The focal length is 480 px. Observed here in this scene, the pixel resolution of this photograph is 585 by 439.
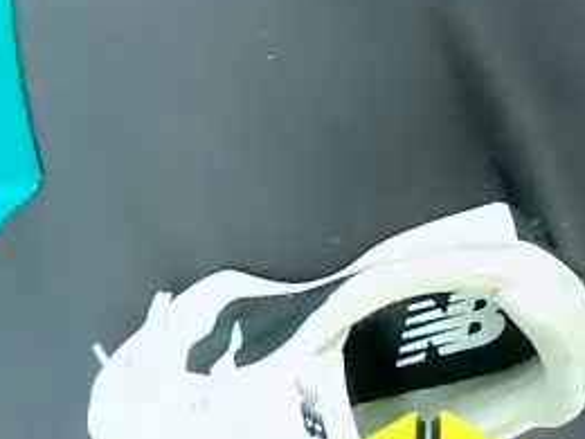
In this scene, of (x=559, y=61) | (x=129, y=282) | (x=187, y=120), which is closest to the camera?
(x=559, y=61)

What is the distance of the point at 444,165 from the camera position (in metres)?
0.231

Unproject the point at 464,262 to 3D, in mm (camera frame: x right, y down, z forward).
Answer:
(58, 14, 153)

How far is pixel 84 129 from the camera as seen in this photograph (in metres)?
0.295

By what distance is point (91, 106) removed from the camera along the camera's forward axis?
292 mm

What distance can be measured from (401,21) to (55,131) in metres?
0.240

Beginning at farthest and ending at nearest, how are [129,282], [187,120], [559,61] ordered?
[129,282], [187,120], [559,61]

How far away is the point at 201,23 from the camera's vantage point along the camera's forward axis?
0.866 feet

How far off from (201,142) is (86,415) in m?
0.225

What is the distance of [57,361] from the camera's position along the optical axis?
325 mm

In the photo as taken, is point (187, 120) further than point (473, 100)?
Yes

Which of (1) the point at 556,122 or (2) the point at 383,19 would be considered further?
(2) the point at 383,19

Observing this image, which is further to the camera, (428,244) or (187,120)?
(187,120)

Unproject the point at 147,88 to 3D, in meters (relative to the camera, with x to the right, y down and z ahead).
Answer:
(-0.093, -0.079, 0.278)

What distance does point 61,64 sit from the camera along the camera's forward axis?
11.76 inches

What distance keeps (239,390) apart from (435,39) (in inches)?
7.57

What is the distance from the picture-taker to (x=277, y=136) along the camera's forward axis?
0.836ft

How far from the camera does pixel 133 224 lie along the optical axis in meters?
0.288

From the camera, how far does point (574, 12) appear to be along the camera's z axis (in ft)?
0.665

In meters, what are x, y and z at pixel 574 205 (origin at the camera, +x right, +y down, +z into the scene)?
(0.143, -0.009, 0.212)

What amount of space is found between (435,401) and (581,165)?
0.463ft

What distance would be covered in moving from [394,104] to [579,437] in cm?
22.0

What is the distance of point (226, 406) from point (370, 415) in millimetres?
71
